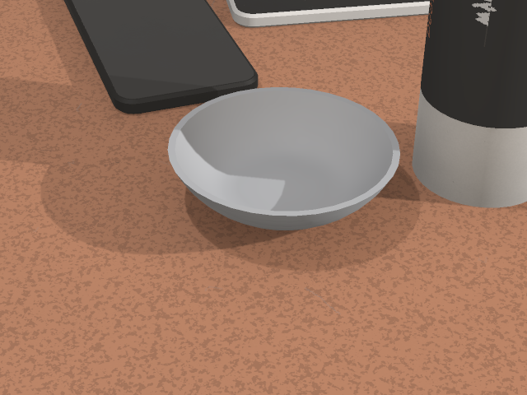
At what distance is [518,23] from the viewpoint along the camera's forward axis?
42.6cm

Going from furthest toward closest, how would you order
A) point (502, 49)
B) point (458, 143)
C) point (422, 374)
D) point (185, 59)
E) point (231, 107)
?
point (185, 59), point (231, 107), point (458, 143), point (502, 49), point (422, 374)

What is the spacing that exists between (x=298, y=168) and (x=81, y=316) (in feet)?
0.409

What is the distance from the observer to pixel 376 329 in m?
0.415

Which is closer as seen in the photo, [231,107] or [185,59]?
[231,107]

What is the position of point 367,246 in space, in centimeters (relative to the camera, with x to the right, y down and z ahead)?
(4.2, 2.0, 45.5)

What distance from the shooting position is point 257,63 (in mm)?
575

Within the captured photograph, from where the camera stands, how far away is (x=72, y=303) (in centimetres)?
42.4

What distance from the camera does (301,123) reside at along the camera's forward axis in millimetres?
505

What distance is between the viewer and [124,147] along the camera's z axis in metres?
0.510

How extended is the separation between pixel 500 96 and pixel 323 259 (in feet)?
0.313

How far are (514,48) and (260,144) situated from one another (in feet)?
0.410

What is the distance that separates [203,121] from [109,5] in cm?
14.8

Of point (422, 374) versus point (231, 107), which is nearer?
point (422, 374)

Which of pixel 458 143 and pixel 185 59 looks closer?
pixel 458 143

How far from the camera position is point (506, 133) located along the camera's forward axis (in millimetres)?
455

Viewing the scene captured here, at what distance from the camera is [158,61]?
559 mm

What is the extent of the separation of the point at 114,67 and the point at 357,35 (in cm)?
13.5

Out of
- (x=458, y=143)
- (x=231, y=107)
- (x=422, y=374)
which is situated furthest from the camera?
(x=231, y=107)

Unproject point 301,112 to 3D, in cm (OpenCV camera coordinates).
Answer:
(1.7, -3.8, 50.5)

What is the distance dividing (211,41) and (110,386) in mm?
238

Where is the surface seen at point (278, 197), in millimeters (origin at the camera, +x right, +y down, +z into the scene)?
(6, 0, 474)

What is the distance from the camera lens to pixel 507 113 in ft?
1.475
